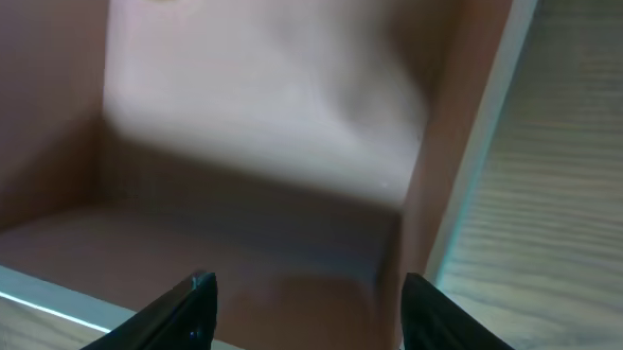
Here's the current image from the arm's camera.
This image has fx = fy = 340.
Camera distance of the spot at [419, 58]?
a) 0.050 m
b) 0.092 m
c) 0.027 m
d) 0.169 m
d) 0.169 m
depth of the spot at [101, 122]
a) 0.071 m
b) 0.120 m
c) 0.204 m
c) 0.204 m
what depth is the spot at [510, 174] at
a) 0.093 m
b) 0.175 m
b) 0.175 m
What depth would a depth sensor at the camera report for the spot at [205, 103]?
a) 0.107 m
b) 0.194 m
b) 0.194 m
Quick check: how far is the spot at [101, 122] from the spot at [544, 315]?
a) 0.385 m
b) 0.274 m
b) 0.274 m
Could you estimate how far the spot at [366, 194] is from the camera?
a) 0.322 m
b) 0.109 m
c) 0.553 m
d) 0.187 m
d) 0.187 m
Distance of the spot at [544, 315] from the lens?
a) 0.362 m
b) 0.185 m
b) 0.185 m
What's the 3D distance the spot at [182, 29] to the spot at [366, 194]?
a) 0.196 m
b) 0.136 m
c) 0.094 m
b) 0.136 m
